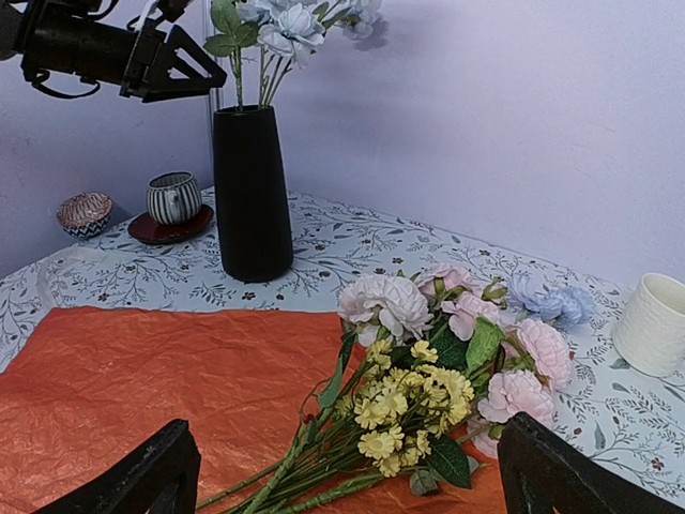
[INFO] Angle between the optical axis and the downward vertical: 60°
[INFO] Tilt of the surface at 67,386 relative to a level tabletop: 6°
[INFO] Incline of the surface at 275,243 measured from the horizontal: 86°
